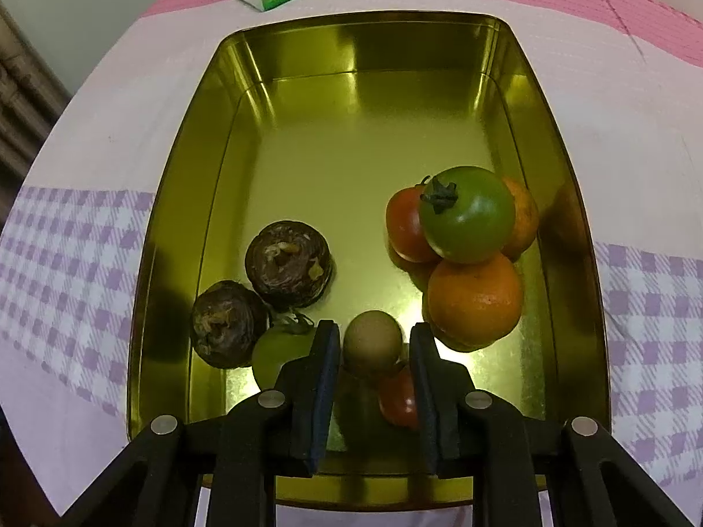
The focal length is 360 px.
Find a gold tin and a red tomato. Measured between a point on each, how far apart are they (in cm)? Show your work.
Gold tin: pixel (310, 119), depth ≈ 20.2 cm
Red tomato: pixel (403, 229), depth ≈ 14.7 cm
Difference across the image ≈ 8.4 cm
Depth difference = 20.2 - 14.7 = 5.5 cm
Straight-line distance = sqrt(difference across the image^2 + depth difference^2) = sqrt(8.4^2 + 5.5^2) = 10.0 cm
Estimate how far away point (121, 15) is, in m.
0.47
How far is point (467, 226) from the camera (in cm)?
11.4
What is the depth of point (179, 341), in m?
0.14
